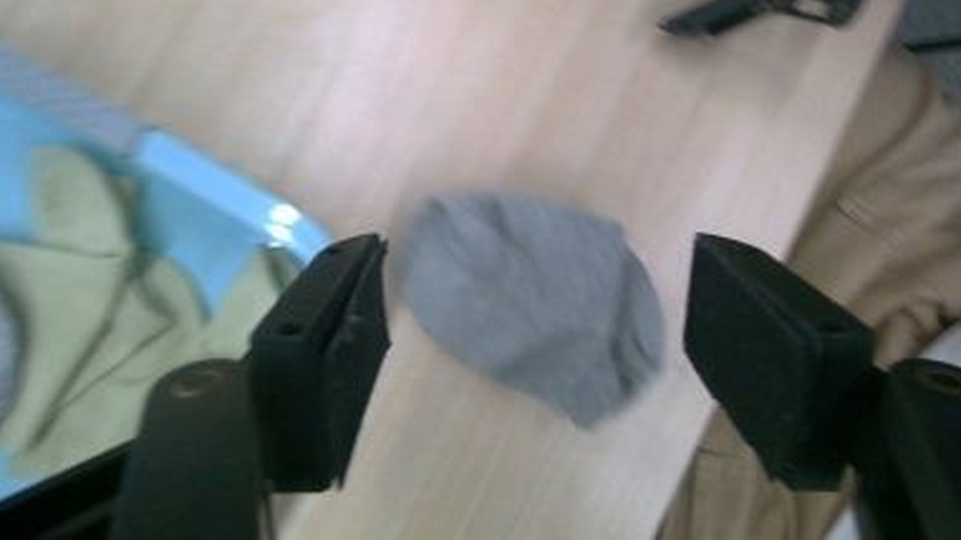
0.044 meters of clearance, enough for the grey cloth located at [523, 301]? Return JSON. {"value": false}
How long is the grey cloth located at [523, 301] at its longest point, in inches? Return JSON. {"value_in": 5.2}
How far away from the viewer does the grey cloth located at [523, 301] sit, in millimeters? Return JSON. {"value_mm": 234}
